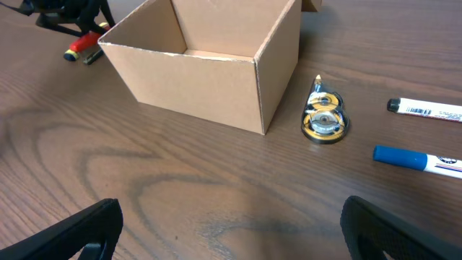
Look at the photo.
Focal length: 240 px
For a loop over y counting down from height-1 in top-left-origin pixel coordinates, which is reached first, the blue-capped whiteboard marker located at (417, 161) or the black cap located at (393, 102)?
1: the blue-capped whiteboard marker
2: the black cap
Answer: 1
If the photo were flipped upside down, which of the blue-capped whiteboard marker located at (417, 161) or the black cap located at (393, 102) would end up nearer the bottom edge?
1: the black cap
2: the blue-capped whiteboard marker
Answer: 1
Nudging the blue-capped whiteboard marker located at (417, 161) sideways with fingers on its right side in the camera's view: away from the gripper or toward the gripper?
1: toward the gripper
2: away from the gripper
Answer: 1
Were the black cap located at (393, 102) exchanged with an item placed at the very middle of the picture, in which direction, right or left, would the item be carried?
1: right
2: left
Answer: 1
